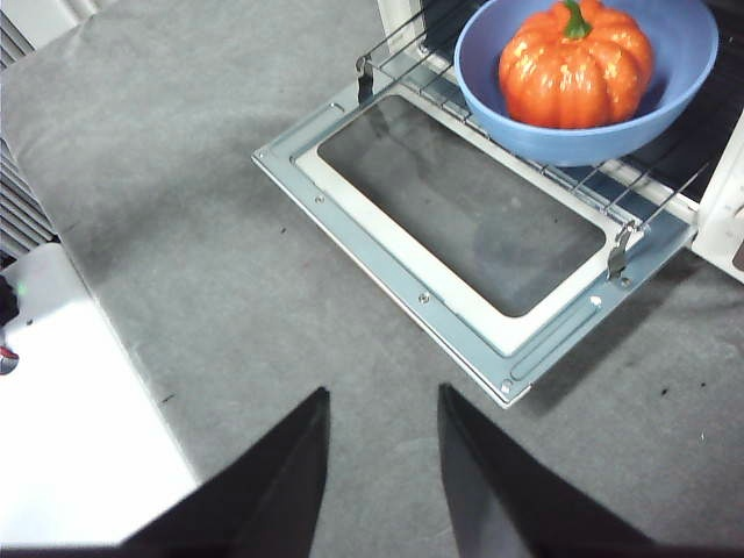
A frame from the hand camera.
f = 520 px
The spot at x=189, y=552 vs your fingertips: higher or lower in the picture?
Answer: lower
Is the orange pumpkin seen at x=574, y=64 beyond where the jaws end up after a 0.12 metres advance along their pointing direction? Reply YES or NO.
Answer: YES
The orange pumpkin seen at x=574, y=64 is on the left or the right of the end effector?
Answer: right
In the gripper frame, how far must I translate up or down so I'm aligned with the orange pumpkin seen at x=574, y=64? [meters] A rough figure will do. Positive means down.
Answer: -0.08
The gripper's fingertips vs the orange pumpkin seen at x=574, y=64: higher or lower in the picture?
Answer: lower
